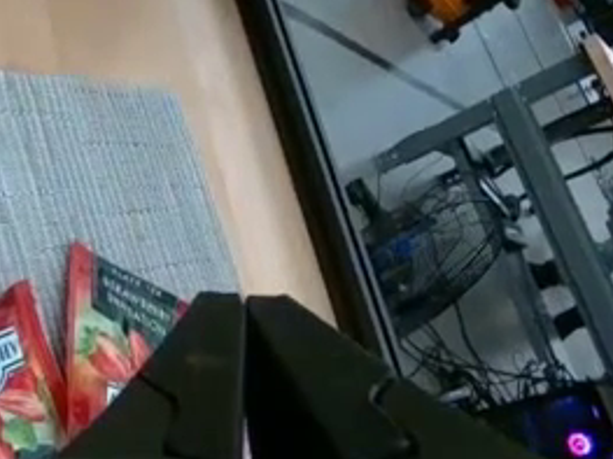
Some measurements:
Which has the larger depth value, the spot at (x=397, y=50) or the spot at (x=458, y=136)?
spot at (x=397, y=50)

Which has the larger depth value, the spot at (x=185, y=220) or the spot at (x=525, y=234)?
spot at (x=525, y=234)

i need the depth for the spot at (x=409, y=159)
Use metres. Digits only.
2.77

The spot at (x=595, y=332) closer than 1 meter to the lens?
no

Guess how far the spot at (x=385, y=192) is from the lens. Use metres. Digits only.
2.67

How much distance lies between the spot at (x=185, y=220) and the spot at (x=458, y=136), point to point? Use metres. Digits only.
2.49

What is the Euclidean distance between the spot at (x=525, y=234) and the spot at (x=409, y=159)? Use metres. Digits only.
0.49

